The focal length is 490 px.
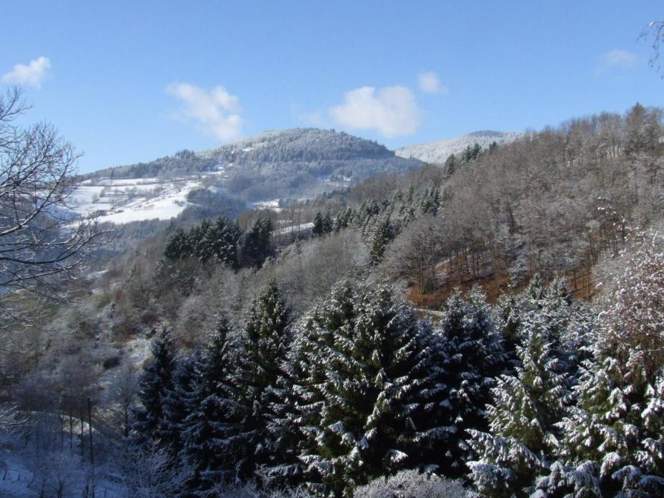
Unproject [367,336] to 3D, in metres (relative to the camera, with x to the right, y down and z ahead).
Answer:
(1.60, 3.82, 21.50)

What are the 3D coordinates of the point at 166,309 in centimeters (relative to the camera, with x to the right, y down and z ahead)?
(-2391, 887, 7381)

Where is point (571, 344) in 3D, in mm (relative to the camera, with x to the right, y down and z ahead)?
(10293, 4121, 20468)

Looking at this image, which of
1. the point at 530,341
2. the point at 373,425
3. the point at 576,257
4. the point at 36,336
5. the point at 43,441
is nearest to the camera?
the point at 530,341

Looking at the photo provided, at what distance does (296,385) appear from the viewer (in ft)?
78.9

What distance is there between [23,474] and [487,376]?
29.7m

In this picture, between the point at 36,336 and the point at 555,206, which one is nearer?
the point at 36,336

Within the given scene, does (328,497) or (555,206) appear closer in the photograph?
(328,497)

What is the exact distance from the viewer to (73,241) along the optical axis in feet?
25.1

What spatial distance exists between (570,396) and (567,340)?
18.4 feet

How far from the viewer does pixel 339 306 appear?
24.5 metres

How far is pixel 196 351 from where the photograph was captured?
32374 mm

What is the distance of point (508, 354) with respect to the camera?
72.5 ft

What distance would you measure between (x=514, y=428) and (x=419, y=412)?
5.06m

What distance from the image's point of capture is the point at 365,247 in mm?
74323

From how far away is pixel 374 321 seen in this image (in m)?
21.5

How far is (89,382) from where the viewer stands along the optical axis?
4886cm

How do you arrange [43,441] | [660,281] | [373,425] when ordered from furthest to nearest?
[43,441] > [373,425] > [660,281]

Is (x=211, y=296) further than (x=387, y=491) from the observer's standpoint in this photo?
Yes

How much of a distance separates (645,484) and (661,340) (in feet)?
23.8

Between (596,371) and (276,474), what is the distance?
1553cm

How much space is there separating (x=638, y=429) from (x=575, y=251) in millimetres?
54405

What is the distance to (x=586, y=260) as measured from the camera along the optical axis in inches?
2389
